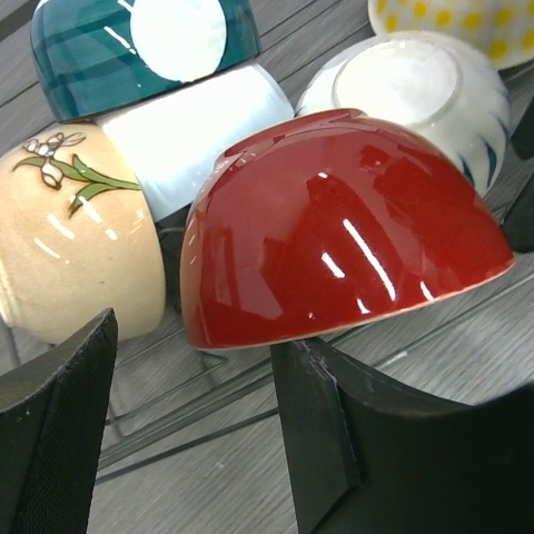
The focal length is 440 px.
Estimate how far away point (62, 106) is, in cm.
20.2
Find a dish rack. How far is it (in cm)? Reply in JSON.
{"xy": [205, 392], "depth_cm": 26.0}
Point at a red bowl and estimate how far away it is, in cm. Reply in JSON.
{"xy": [332, 223], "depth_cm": 12.3}
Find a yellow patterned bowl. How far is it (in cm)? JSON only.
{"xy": [512, 30], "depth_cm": 22.5}
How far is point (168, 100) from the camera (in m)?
0.192
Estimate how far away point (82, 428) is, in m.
0.103
